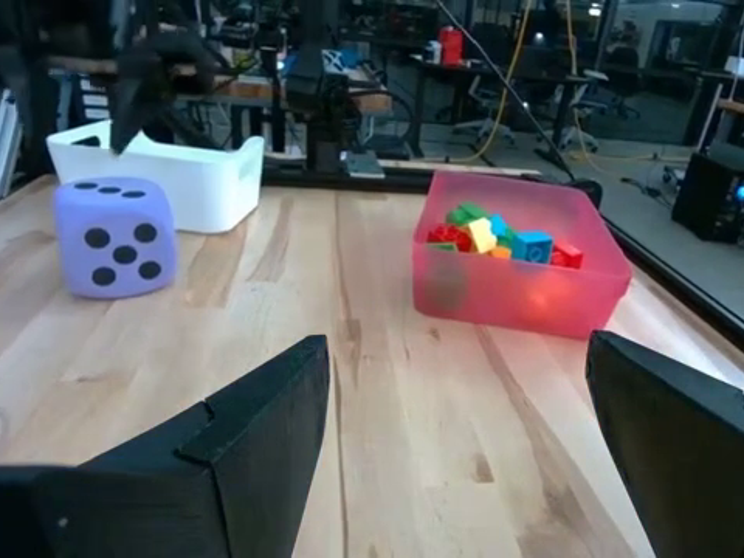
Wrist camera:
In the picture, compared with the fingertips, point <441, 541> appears lower.
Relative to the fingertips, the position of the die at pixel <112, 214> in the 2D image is higher.
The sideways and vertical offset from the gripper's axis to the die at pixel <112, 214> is 25 centimetres left and 3 centimetres down.
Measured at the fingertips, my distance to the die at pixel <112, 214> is 38 centimetres.
